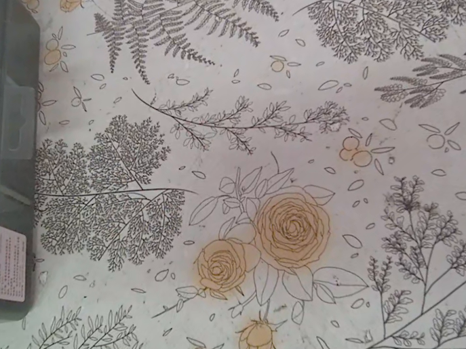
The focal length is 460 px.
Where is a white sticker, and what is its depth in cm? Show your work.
Location: (11, 243)
Edge pixels: (8, 300), (12, 231)
Apparent size = √((12 - 8)² + (300 - 231)²) = 69 px
Physical size ≈ 3.5 cm
Depth = focal length × physical size / apparent size = 460 × 3.5 / 69 = 23.3 cm
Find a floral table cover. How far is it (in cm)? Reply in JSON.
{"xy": [445, 127], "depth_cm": 23.6}
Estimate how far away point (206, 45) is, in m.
0.289
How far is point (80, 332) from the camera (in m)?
0.252
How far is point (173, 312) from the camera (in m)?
0.243
